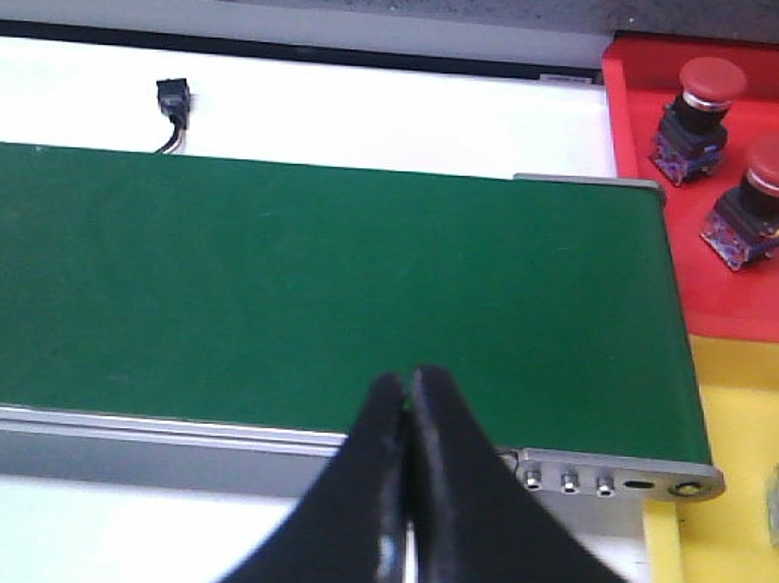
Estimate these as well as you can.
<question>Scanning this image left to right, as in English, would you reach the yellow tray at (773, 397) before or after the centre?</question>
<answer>after</answer>
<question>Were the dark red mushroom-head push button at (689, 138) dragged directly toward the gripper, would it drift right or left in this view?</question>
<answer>left</answer>
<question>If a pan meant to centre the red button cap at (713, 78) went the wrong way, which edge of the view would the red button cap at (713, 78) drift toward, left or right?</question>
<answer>right</answer>
